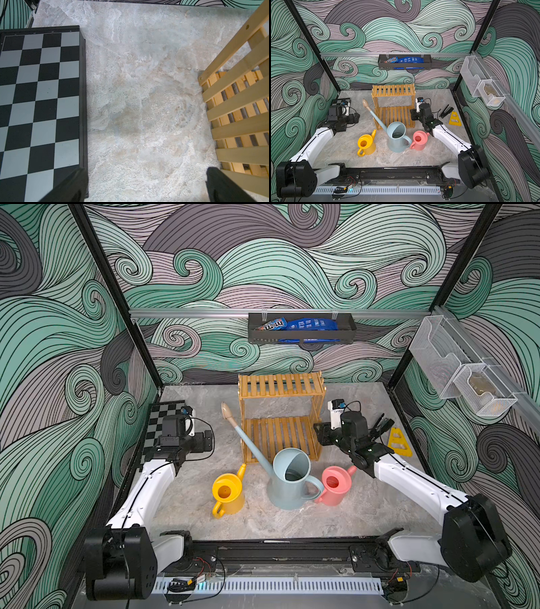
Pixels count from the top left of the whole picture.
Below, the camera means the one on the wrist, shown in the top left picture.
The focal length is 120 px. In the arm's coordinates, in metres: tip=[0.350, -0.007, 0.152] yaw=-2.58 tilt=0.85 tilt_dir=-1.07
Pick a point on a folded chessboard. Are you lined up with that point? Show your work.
Folded chessboard: at (29, 105)
Where the gripper would land, going straight down: (140, 163)
Offset right in the picture ≈ -0.191 m
Offset up in the picture ≈ 0.087 m
Picture right, in the arm's axes = (cos(yaw), sin(yaw)) = (cos(-2.58), sin(-2.58)) = (-0.846, -0.533)
Picture up, in the arm's axes = (-sin(yaw), cos(yaw)) = (0.533, -0.846)
Move = offset right · picture right + offset up · picture up = -0.191 · (-0.846, -0.533) + 0.087 · (0.533, -0.846) = (0.208, 0.028) m
New position = tip + move = (0.350, -0.007) + (0.208, 0.028) = (0.558, 0.021) m
Length of the move = √(0.208² + 0.028²) = 0.210 m
Lined up (within 0.02 m)? 0.210 ≥ 0.02, so no
